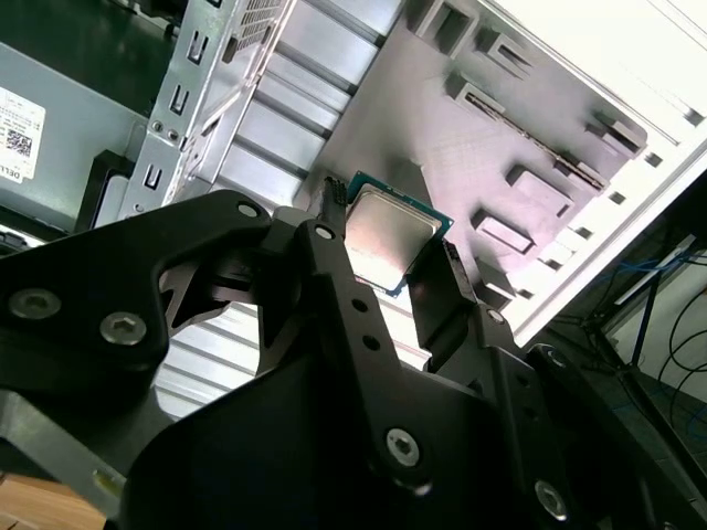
Q: Depth order question: does the point at x=371, y=438 come after the point at x=478, y=378 going away from the camera?
A: no
Q: the point at x=560, y=306 vs the point at x=157, y=316, which is further away
A: The point at x=560, y=306 is further away.
Q: Find the depth of the point at x=657, y=282.
A: The depth is 122.8 centimeters.
Q: depth from camera for the point at x=185, y=381
A: About 50.2 centimeters.
Q: Give the depth of the point at x=140, y=336 relative to the camera.
A: Approximately 6.8 centimeters.
